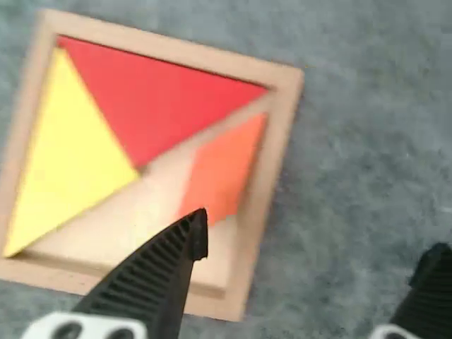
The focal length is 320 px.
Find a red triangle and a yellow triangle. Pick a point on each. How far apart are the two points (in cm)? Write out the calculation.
Red triangle: at (156, 102), depth ~ 14.2 cm
Yellow triangle: at (78, 162), depth ~ 14.1 cm
Difference in the image plane ~ 4.3 cm
Depth difference = 14.2 - 14.1 = 0.1 cm
Straight-line distance = sqrt(difference in the image plane**2 + depth difference**2) = sqrt(4.3**2 + 0.1**2) = 4.3 cm
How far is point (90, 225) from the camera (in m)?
0.150
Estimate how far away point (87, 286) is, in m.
0.144
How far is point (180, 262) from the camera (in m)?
0.099
